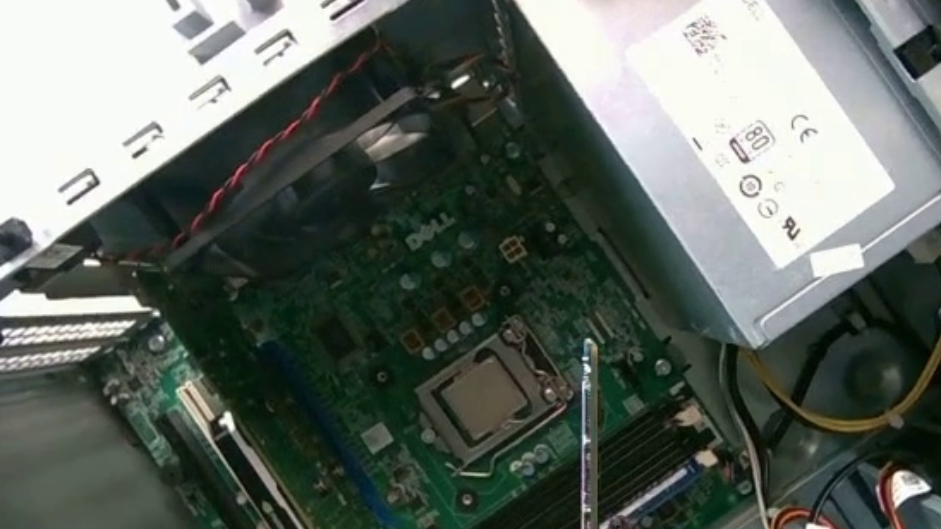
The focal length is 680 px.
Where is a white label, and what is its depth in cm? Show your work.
Location: (727, 72)
Edge pixels: (686, 15), (839, 228)
Apparent size = √((839 − 686)² + (228 − 15)²) = 262 px
Physical size ≈ 7.7 cm
Depth = focal length × physical size / apparent size = 680 × 7.7 / 262 = 20.0 cm
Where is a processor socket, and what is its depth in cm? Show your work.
Location: (502, 390)
Edge pixels: (440, 436), (547, 356)
Apparent size = √((547 − 440)² + (436 − 356)²) = 134 px
Physical size ≈ 6.6 cm
Depth = focal length × physical size / apparent size = 680 × 6.6 / 134 = 33.5 cm
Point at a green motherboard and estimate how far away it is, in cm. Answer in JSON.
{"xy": [399, 378], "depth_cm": 34.1}
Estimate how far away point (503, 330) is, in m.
0.339
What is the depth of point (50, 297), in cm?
24.1
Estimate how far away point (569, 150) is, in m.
0.296
